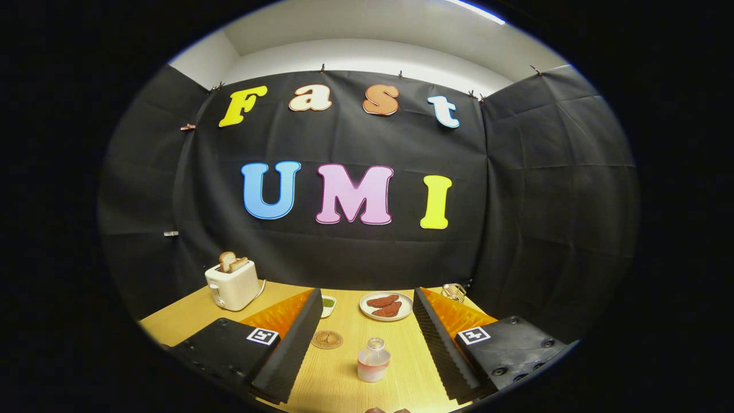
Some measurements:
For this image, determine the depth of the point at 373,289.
It's roughly 852 mm from the lens.
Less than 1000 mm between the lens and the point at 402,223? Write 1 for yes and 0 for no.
1
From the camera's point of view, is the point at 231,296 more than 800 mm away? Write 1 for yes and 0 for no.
0
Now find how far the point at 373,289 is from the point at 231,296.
643 mm or so.
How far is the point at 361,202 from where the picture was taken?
It's roughly 832 mm from the lens.
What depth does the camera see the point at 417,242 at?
871 mm.
